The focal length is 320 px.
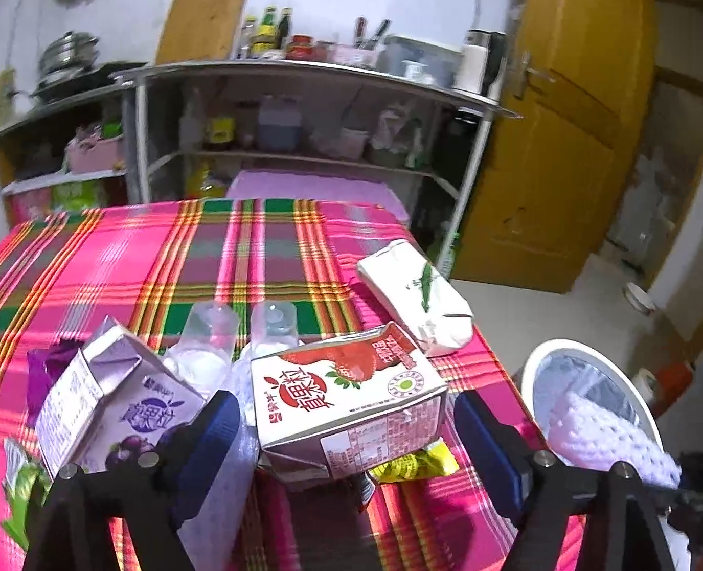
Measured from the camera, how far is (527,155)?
3.233 ft

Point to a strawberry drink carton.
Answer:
(353, 400)

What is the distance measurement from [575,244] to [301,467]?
5.374 feet

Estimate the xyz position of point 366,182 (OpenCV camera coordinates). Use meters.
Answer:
(0.057, -0.380, 1.118)

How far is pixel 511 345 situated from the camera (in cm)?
103.1

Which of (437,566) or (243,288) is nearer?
(437,566)

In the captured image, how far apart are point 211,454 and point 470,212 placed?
1211 millimetres

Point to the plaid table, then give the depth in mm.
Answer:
(148,257), 255 mm

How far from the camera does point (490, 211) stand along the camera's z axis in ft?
3.680

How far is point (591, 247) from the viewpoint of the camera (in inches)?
50.34

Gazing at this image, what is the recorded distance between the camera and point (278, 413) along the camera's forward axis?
0.097 metres

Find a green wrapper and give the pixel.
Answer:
[20,492]

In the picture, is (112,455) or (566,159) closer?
(112,455)

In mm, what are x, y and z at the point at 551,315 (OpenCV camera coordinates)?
(938, 123, 1252)

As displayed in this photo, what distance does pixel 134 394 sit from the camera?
9.3 cm

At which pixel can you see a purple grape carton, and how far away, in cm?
(112, 400), 8.5 cm

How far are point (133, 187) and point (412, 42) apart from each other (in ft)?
3.315

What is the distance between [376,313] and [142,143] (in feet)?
2.924

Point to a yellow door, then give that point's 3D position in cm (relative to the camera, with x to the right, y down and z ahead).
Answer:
(557, 129), at (79.2, -62.0, 91.4)

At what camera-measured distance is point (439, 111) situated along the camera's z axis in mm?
1134

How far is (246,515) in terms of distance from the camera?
4.39 inches

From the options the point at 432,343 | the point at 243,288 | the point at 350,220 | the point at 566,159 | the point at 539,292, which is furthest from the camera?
the point at 539,292

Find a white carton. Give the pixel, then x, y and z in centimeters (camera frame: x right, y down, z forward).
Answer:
[419, 298], at (5.0, 0.9, 22.6)
